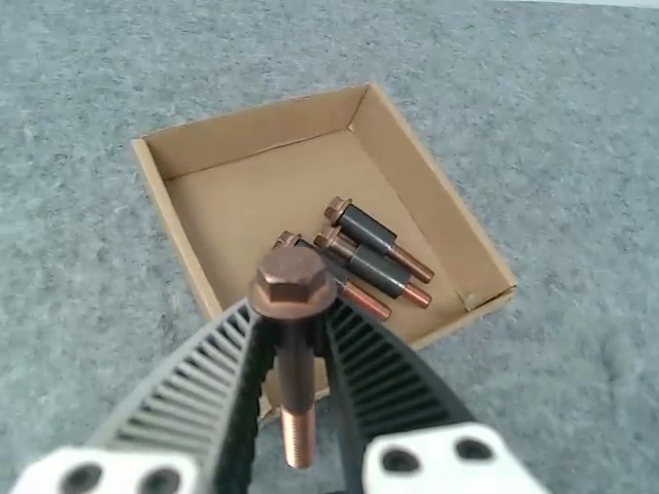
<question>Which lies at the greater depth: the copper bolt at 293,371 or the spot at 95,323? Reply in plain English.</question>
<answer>The spot at 95,323 is the more distant one.</answer>
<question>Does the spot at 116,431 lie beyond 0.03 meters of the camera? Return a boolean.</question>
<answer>true</answer>
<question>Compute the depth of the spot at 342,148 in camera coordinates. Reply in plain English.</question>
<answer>Roughly 0.328 meters.</answer>
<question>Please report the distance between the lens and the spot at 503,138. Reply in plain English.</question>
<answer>Estimated at 0.371 meters.</answer>
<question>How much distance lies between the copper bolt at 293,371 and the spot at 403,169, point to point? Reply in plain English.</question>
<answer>I get 0.215 meters.</answer>
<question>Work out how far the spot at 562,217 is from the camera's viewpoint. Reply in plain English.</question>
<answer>0.337 meters or so.</answer>
